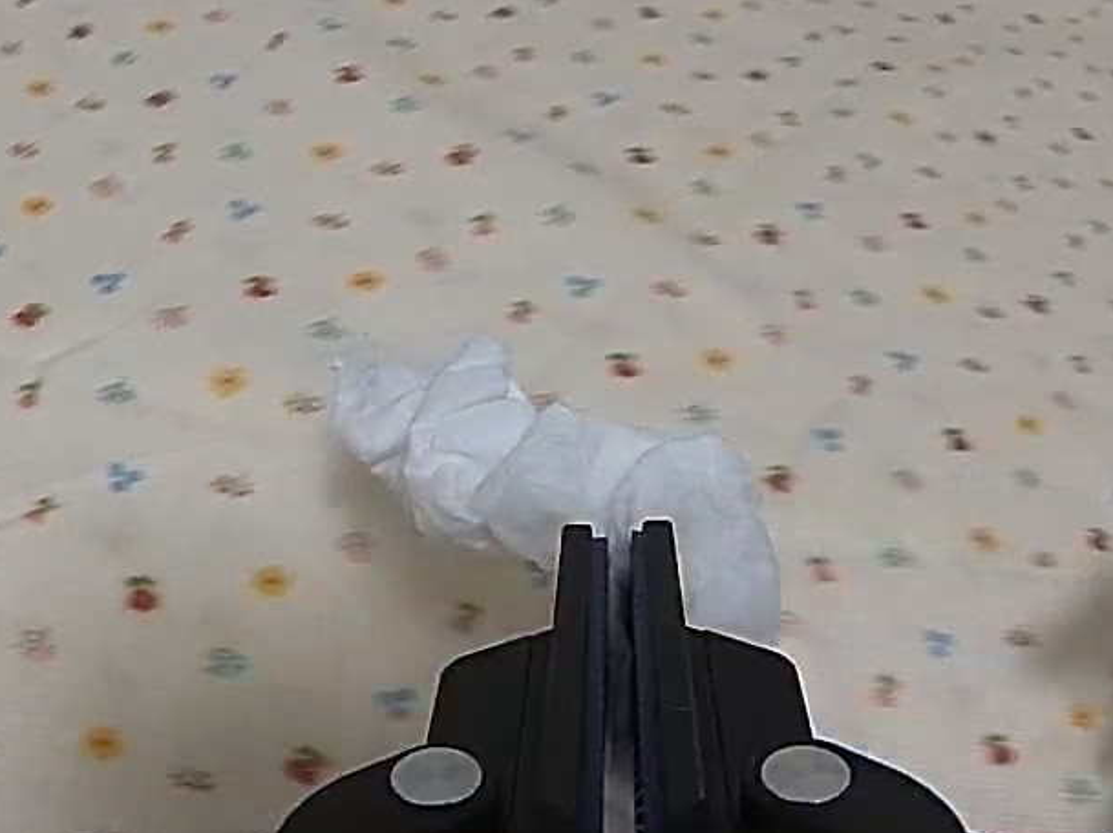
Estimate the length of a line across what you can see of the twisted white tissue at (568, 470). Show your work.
Physical span ≈ 2.1 cm
Opposite edges: (536, 567), (587, 415)
Apparent span = √((587 - 536)² + (567 - 415)²) = 160 px
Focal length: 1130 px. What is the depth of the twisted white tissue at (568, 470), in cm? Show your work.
Distance from the camera = focal length · physical span / apparent span = 1130 · 2.1 / 160 = 14.8 cm
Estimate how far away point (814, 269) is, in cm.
31.2
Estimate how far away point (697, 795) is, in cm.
7.8
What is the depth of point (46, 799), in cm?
16.1
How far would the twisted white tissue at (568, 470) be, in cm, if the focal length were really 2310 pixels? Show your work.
Distance from the camera = focal length · physical span / apparent span = 2310 · 2.1 / 160 = 30.3 cm
